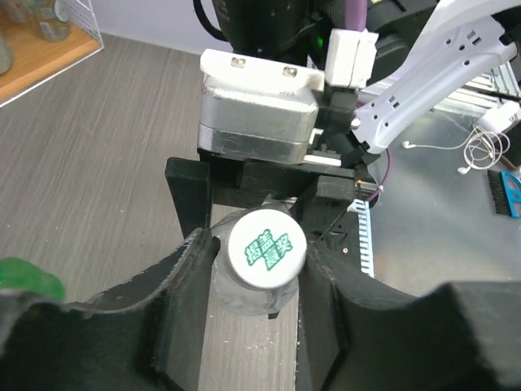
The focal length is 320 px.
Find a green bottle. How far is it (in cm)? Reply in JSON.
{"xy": [19, 274], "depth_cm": 32.4}
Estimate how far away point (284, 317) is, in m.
0.476
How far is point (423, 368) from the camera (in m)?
0.044
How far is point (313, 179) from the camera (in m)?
0.178
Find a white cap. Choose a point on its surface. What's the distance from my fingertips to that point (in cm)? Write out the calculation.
Where the fingertips would meet: pixel (254, 236), depth ≈ 14.9 cm
White cap: pixel (266, 248), depth ≈ 11.8 cm
Ahead = object depth - fingertip depth = 11.8 - 14.9 = -3.1 cm
Right of the fingertips ≈ 0.5 cm
Down from the fingertips ≈ 0.1 cm
Distance = sqrt(ahead^2 + right^2 + down^2) = sqrt((-3.1)^2 + 0.5^2 + 0.1^2) = 3.1 cm
